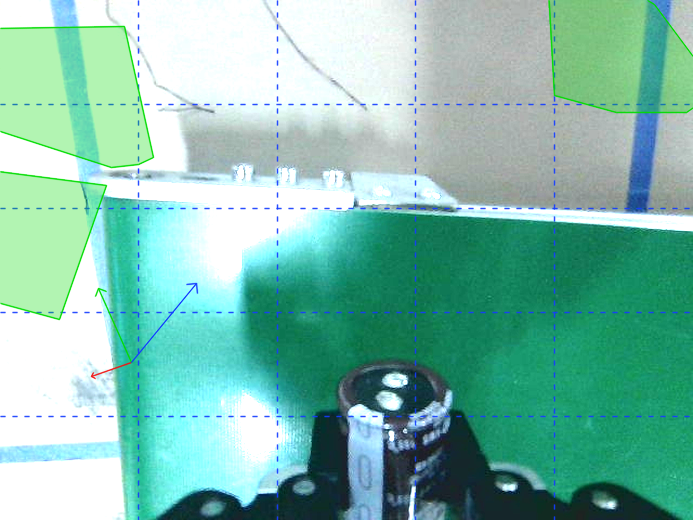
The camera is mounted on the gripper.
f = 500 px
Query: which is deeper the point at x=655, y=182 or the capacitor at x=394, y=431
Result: The point at x=655, y=182 is more distant.
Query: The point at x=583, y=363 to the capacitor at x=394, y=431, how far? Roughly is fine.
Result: The distance is about 82 millimeters.
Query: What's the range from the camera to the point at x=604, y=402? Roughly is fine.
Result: It's 178 millimeters away.
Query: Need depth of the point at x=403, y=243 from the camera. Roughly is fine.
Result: 160 millimeters or so.
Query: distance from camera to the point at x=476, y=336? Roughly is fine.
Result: Approximately 170 millimeters.
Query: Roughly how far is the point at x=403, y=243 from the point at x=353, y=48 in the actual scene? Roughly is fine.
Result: My estimate is 96 millimeters.
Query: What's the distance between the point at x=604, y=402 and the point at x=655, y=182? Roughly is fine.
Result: Estimated: 106 millimeters.
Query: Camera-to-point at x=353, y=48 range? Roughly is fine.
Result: 207 millimeters, roughly.
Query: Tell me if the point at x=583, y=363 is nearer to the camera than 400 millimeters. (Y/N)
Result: Y
